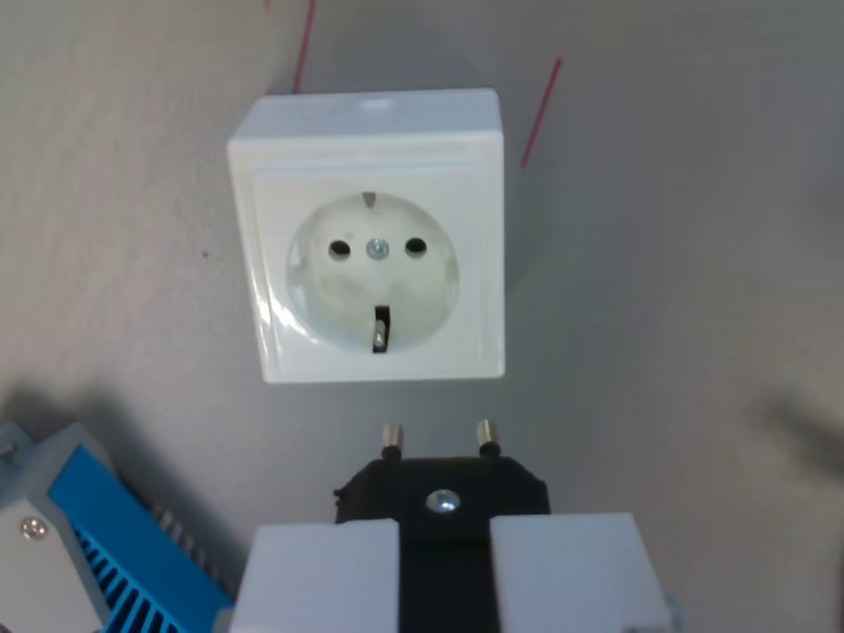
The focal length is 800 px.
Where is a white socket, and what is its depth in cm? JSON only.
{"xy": [371, 207], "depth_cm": 18.1}
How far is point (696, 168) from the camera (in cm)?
22.1
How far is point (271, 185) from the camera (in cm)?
17.4
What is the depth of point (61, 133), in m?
0.220
